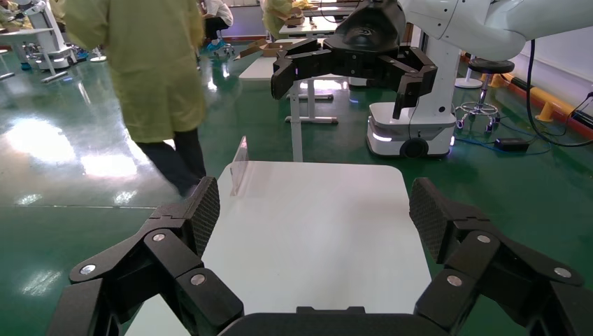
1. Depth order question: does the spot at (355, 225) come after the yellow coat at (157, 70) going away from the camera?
No
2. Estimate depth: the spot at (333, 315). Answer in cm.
Approximately 7.2 centimeters
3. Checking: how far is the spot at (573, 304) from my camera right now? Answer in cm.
Approximately 7.9 centimeters
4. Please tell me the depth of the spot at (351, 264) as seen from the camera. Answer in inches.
Approximately 26.5 inches
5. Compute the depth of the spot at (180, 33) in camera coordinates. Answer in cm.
Approximately 111.7 centimeters
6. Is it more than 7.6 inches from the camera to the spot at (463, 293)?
No
